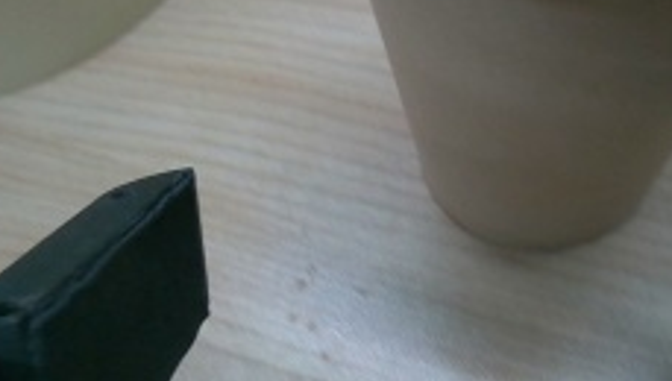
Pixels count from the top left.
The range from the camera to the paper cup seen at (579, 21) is 6 cm.
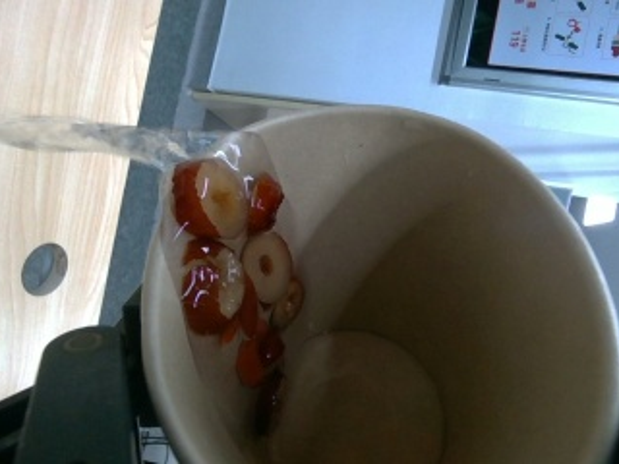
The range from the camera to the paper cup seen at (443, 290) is 11 cm.
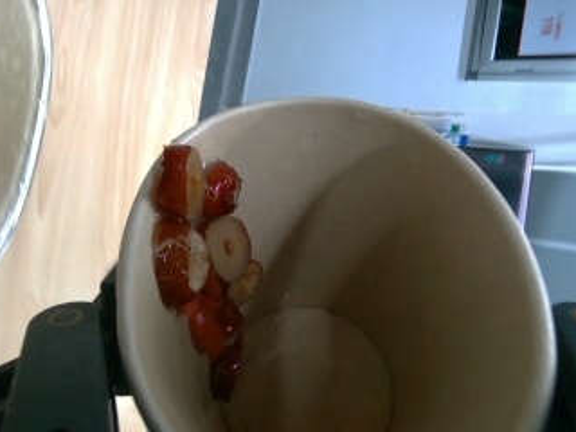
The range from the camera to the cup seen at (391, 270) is 12 cm.
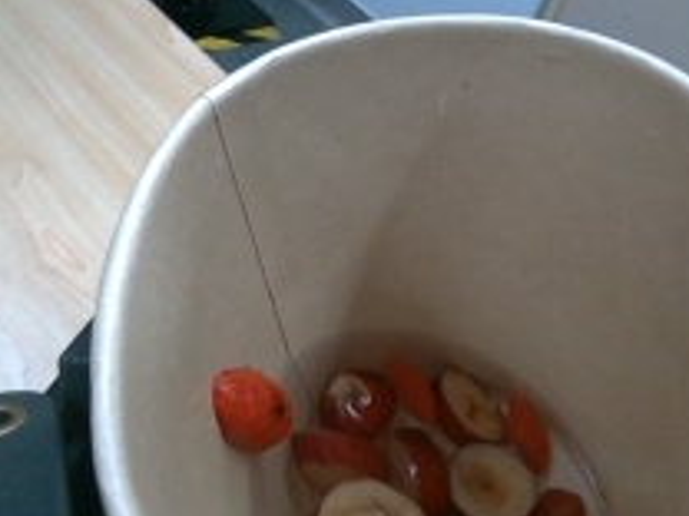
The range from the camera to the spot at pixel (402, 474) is 14 cm.
